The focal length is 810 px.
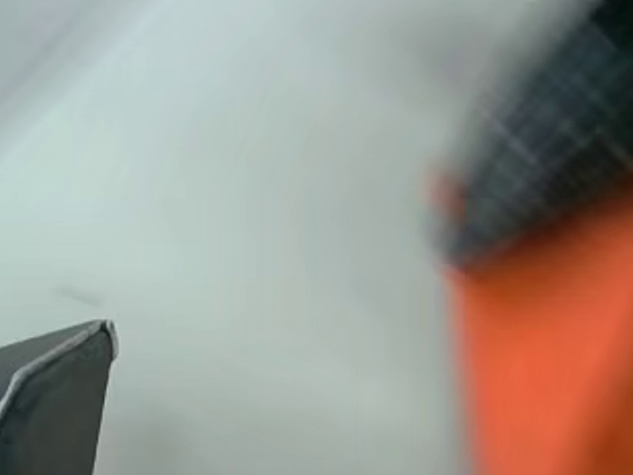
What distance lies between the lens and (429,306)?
0.160 meters

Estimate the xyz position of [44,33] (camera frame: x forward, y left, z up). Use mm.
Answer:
(238, 78, 58)

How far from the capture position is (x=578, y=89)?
0.144 meters

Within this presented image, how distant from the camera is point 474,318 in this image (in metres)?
0.155

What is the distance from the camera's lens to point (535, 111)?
148 mm

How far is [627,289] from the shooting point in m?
0.136

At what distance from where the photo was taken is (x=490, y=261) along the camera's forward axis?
6.20 inches

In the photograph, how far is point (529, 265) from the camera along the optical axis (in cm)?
15.5

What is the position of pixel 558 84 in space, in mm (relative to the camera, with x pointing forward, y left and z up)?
(146, -44, 27)

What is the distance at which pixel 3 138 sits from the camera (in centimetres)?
21.7

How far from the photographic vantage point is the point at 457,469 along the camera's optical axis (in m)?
0.138

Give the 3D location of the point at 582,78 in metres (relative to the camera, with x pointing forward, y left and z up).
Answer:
(0.144, -0.047, 0.028)
